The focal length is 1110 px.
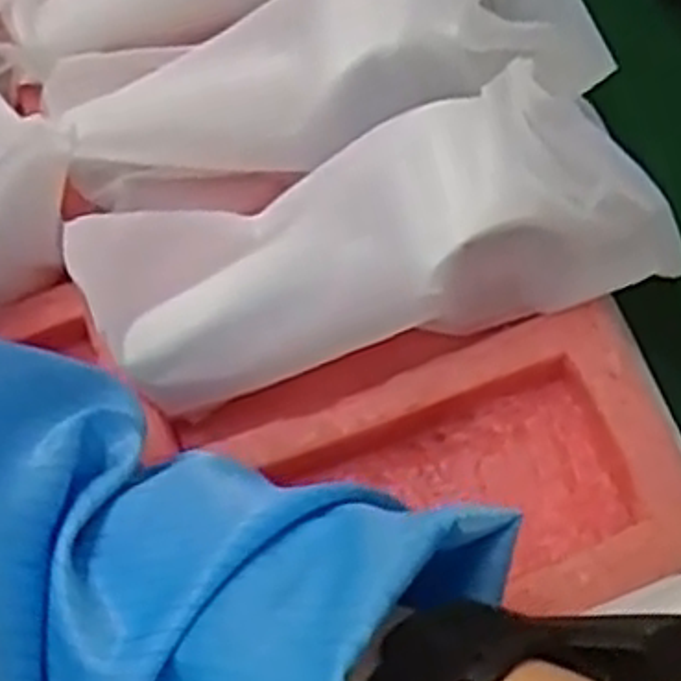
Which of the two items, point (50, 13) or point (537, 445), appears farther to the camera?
point (50, 13)

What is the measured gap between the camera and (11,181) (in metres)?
0.388

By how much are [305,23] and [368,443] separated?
14.9cm

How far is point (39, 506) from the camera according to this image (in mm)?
293

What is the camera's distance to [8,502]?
286 mm

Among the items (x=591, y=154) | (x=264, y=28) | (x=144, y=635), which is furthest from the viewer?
(x=264, y=28)

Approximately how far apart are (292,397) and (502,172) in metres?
0.108

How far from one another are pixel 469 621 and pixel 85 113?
256 millimetres

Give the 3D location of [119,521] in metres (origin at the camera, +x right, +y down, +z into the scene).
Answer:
(-0.059, 0.049, 0.302)

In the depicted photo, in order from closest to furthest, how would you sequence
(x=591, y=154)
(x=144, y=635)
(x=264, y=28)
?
(x=144, y=635) < (x=591, y=154) < (x=264, y=28)

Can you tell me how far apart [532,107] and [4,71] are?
0.202 meters

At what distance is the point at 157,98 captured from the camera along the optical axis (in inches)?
16.59

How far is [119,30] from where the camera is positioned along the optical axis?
0.439 m

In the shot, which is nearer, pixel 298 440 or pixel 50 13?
pixel 298 440

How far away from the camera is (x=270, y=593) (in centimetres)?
27.4

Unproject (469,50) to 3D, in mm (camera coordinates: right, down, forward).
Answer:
(43, -93, 374)

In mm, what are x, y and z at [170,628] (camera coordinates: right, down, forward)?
(-41, 70, 270)

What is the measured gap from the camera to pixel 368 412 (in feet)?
1.261

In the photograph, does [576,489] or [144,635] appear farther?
[576,489]

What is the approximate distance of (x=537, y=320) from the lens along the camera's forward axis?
1.279ft

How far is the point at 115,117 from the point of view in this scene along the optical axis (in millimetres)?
423

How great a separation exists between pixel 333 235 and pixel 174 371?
0.070m

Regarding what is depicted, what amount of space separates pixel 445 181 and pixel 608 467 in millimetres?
111
